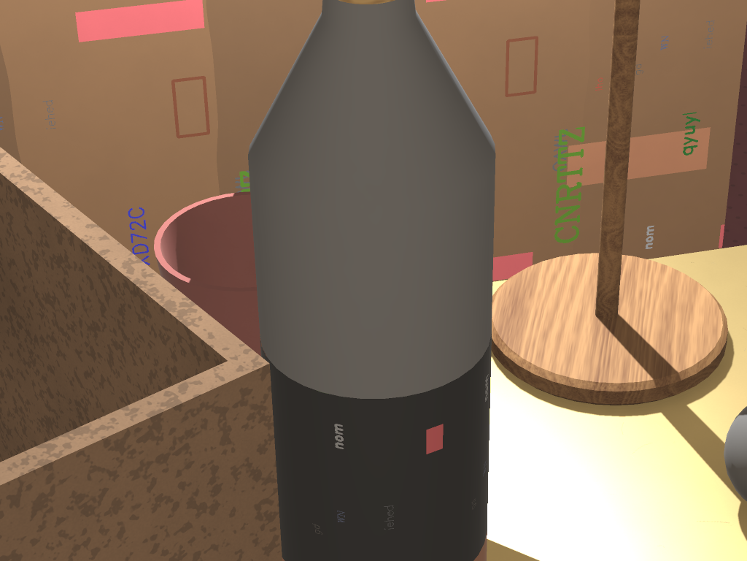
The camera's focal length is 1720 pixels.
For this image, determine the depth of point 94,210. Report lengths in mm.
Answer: 1291 mm.
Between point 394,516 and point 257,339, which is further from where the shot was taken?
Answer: Point 257,339.
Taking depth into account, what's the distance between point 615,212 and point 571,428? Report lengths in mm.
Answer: 111 mm.
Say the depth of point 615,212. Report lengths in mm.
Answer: 866 mm.
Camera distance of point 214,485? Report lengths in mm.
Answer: 534 mm.
